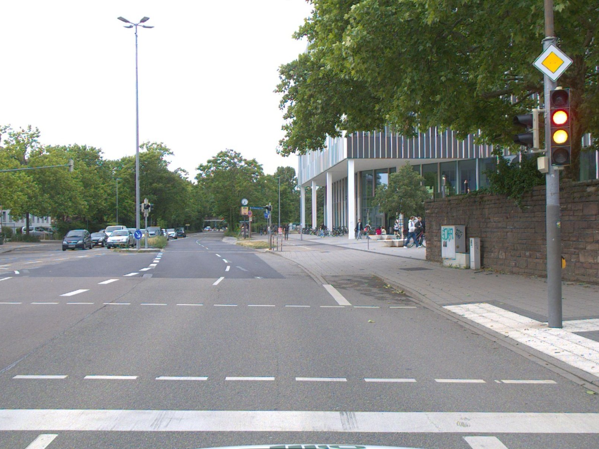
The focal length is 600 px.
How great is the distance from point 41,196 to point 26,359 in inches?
2605

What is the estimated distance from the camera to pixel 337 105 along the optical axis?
18.0m

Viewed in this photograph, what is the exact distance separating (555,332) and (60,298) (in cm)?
970

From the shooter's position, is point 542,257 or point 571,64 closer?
point 571,64

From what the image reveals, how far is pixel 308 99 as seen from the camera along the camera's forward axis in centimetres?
1845

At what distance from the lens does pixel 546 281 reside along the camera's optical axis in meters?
14.8

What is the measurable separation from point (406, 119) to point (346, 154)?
48.8 metres

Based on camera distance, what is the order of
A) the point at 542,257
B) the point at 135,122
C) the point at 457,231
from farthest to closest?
1. the point at 135,122
2. the point at 457,231
3. the point at 542,257

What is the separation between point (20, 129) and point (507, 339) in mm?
69192

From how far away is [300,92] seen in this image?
18.2 meters

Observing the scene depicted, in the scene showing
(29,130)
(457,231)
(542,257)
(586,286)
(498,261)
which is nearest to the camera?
(586,286)

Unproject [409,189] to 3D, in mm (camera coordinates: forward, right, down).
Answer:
(47049, 8503, -2627)

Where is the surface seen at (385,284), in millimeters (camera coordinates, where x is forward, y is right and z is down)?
(17090, 2412, 1598)

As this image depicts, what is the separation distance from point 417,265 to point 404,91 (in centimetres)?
926

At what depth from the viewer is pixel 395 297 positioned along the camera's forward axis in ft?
45.1

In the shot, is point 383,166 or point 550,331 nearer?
point 550,331

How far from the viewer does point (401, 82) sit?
48.3ft

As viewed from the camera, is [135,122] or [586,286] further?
[135,122]

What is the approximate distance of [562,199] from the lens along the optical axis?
15141mm

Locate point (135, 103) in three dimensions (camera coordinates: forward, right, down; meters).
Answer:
(39.20, -10.71, -7.51)

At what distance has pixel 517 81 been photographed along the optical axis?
41.3ft

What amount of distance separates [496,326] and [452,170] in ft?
239

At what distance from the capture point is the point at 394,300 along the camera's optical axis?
43.5 feet
